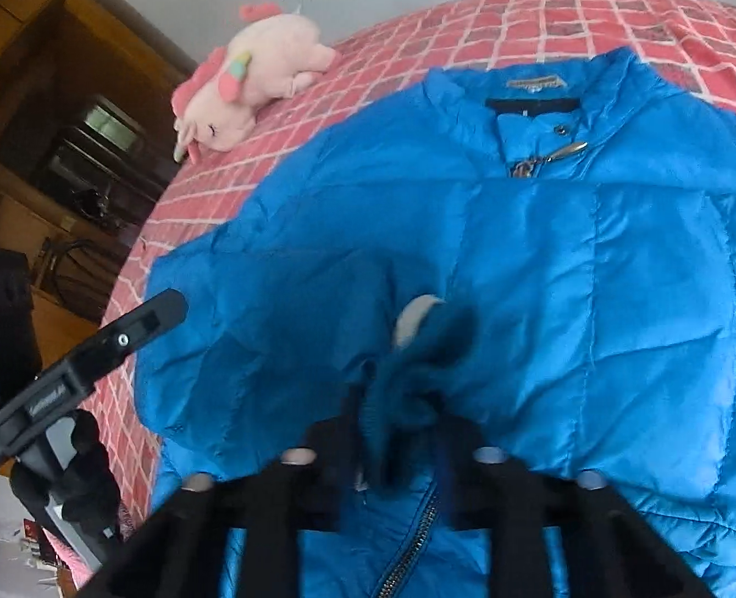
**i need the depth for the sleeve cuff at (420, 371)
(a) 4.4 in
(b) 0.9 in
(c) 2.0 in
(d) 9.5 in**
a

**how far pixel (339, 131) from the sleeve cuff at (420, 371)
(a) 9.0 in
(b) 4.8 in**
a

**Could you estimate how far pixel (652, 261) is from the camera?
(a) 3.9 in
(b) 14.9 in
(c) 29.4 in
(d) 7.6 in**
a

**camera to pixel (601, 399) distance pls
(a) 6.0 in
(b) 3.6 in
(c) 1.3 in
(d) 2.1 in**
b

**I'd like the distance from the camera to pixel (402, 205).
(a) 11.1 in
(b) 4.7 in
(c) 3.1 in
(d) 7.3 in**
d

